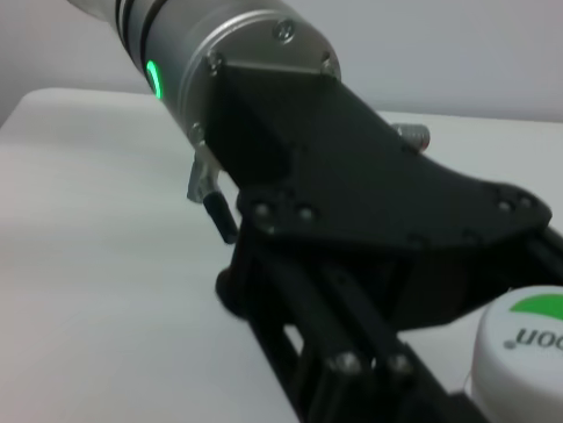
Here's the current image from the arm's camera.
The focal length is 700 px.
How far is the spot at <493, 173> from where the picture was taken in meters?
0.607 metres

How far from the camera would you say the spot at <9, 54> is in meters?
0.681 metres

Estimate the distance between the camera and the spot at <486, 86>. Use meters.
0.710 metres

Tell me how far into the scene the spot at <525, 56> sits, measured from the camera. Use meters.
0.694 metres

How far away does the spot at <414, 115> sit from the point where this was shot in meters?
0.703 metres

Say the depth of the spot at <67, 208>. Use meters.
0.511 metres

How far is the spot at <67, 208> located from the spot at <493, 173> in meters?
0.352 metres

